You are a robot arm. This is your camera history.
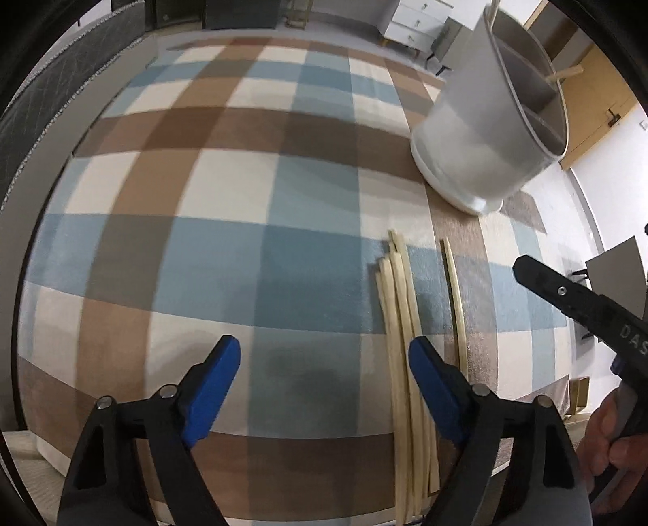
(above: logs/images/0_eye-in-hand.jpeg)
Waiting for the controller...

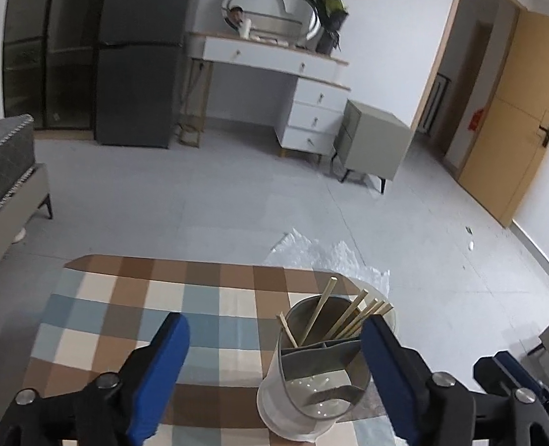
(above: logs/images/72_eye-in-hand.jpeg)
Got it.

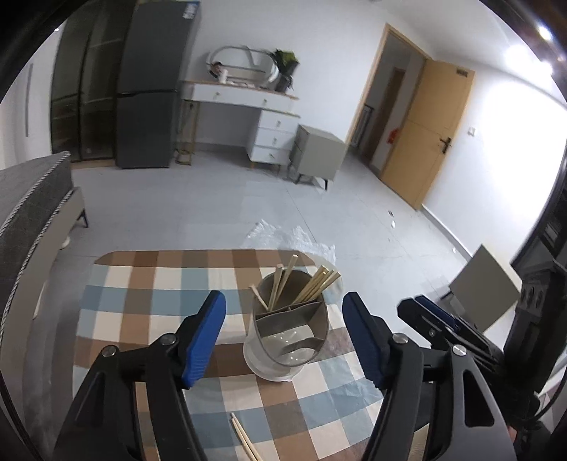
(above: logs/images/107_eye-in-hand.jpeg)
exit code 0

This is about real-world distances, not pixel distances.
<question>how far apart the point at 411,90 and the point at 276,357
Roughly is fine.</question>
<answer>355 centimeters</answer>
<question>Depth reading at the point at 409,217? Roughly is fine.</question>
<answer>214 centimeters</answer>
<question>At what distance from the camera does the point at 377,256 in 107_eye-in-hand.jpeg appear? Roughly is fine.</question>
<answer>136 centimeters</answer>
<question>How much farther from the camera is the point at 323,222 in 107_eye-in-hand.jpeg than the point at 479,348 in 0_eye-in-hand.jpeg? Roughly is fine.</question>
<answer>133 centimeters</answer>
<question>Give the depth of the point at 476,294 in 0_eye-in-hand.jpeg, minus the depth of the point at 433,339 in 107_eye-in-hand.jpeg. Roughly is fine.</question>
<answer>5 centimeters</answer>
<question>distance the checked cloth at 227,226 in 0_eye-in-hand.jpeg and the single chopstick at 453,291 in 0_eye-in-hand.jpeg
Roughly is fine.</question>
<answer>17 centimeters</answer>
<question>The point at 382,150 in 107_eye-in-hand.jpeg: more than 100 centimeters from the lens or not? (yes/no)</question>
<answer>yes</answer>
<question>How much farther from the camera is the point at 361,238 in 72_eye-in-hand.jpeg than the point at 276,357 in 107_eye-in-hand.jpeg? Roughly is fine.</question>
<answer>118 centimeters</answer>
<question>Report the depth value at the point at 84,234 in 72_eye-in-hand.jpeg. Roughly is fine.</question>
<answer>103 centimeters</answer>
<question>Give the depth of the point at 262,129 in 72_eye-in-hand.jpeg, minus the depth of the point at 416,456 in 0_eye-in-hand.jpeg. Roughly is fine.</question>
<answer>220 centimeters</answer>
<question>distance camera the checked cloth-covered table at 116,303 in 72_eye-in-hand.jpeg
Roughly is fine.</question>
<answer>45 centimeters</answer>
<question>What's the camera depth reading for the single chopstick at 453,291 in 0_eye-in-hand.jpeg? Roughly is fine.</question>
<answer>17 centimeters</answer>
